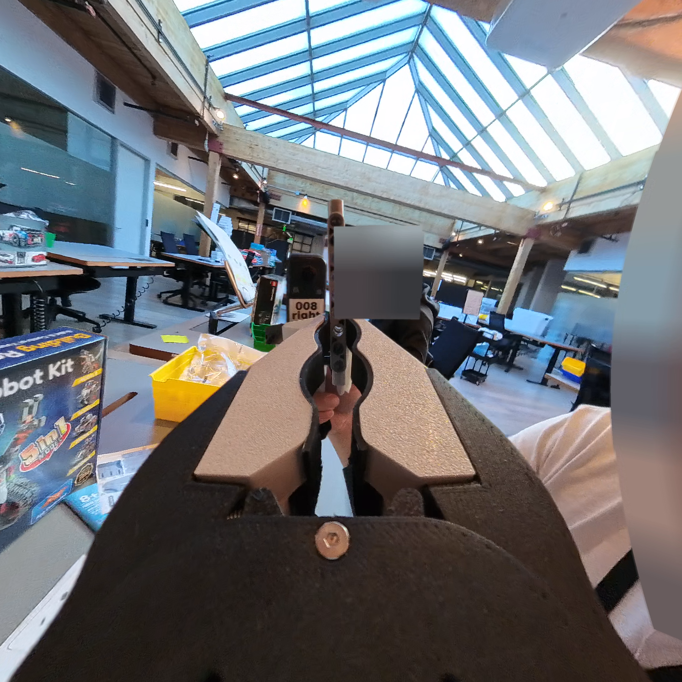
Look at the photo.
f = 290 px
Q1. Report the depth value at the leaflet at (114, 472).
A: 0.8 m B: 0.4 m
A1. B

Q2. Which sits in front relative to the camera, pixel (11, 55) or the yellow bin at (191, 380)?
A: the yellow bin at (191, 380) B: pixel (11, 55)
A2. A

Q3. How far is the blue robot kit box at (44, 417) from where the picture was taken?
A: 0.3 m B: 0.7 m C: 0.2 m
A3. A

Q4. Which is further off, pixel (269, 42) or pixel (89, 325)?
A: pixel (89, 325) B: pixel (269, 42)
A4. B

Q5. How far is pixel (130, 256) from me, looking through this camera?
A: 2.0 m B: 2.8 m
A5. B

